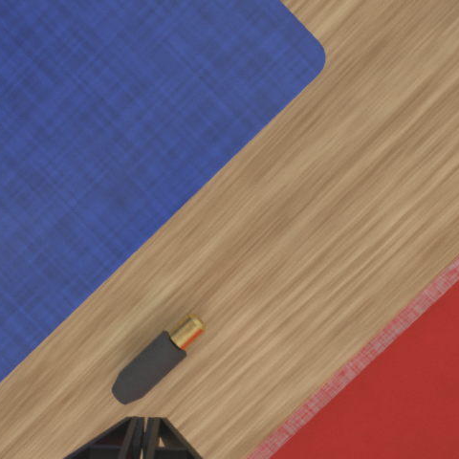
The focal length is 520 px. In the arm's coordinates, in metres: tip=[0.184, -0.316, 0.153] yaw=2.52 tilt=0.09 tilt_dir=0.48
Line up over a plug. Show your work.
Plug: at (157, 360)
Going straight down, the gripper lands at: (163, 358)
Gap right in the image ~ -0.003 m
Gap up in the image ~ -0.001 m
Image right, in the arm's axes = (cos(yaw), sin(yaw)) = (cos(2.52), sin(2.52)) = (-0.813, 0.582)
Image up, in the arm's axes = (-sin(yaw), cos(yaw)) = (-0.582, -0.813)
Move = gap right * image right + gap up * image up = -0.003 * (-0.813, 0.582) + (-0.001) * (-0.582, -0.813) = (0.003, -0.001) m
New position = tip + move = (0.184, -0.316) + (0.003, -0.001) = (0.187, -0.317) m
Distance to move = sqrt(0.003**2 + (-0.001)**2) = 0.003 m
Lined up before the move (within 0.02 m)? 0.003 < 0.02, so yes
